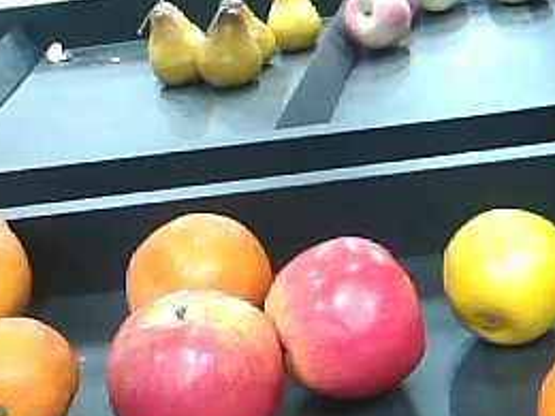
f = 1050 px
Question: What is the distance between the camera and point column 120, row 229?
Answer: 0.808 m

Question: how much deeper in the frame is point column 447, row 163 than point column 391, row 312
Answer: 0.194 m

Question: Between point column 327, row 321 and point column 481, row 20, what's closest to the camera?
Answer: point column 327, row 321

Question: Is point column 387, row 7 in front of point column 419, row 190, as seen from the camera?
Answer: no

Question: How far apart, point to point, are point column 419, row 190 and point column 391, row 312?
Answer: 0.211 m

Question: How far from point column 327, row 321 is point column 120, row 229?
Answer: 0.270 m

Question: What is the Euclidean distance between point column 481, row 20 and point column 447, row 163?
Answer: 0.706 m

